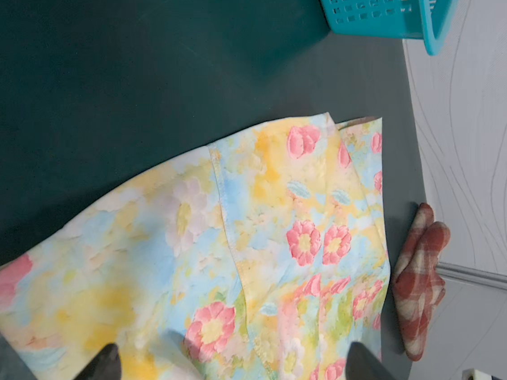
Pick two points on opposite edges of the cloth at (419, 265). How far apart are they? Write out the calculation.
Actual size ≈ 31.0 cm
Edges: (411, 359), (426, 203)
Size in pixels = √((426 - 411)² + (359 - 203)²) = 157 px
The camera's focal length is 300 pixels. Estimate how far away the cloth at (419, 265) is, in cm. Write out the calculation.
Distance = focal length · actual size / size in pixels = 300 · 31.0 / 157 = 59.2 cm
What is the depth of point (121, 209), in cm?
17.6
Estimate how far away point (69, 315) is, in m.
0.153
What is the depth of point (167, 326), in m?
0.202
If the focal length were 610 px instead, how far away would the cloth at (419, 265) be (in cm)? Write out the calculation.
Distance = focal length · actual size / size in pixels = 610 · 31.0 / 157 = 120.4 cm
